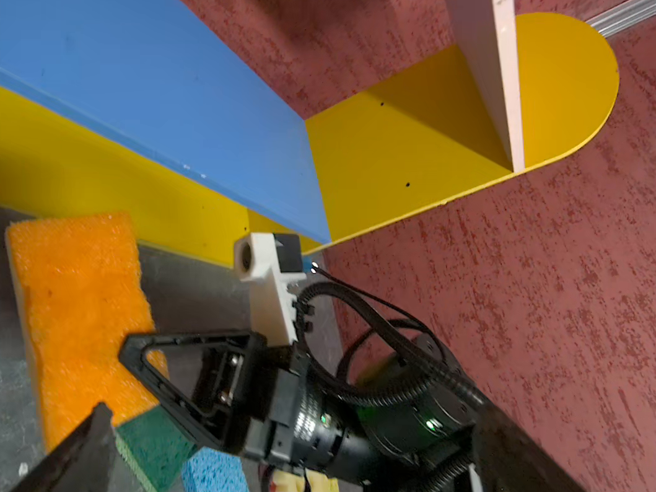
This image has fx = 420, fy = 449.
(1) Compared with the jaws, is the orange fine-foam rectangular sponge at column 73, row 257 on the left or the right? Format: JSON
Solution: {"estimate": "left"}
(2) I'm trying to aim at the dark green sponge at column 156, row 448 — tell me the sideways and up/down shift. Report lengths in millimetres. Format: JSON Positive means right and down.
Solution: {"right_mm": -123, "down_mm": 281}
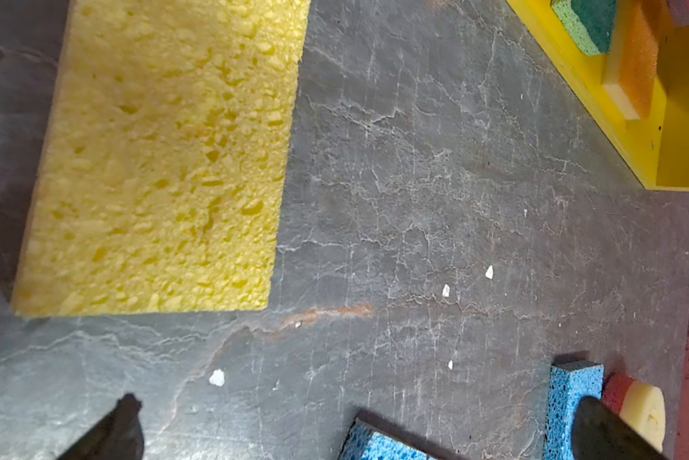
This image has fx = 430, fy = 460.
(3) Compared with the jaws, is the orange sponge at column 629, row 78 on the left or the right? Format: JSON
Solution: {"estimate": "right"}
(4) I'm trying to aim at the big holey yellow sponge at column 154, row 212 — tell me the sideways and up/down shift. Report lengths in millimetres. Format: JSON Use signs: + is right and down.
Solution: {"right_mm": -61, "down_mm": -18}
